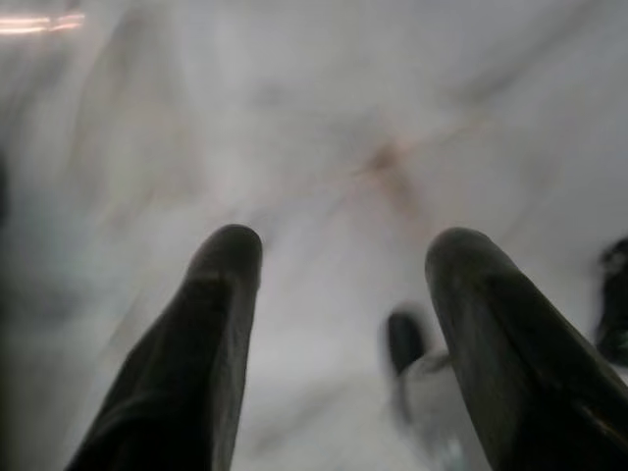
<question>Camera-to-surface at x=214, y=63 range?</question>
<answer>75.0 cm</answer>
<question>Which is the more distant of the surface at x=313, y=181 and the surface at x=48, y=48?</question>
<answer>The surface at x=48, y=48</answer>
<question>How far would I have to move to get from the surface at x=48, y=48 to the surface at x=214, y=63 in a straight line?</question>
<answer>35.7 cm</answer>
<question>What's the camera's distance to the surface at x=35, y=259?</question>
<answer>84.2 cm</answer>
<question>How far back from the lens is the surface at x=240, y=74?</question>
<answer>73.1 cm</answer>
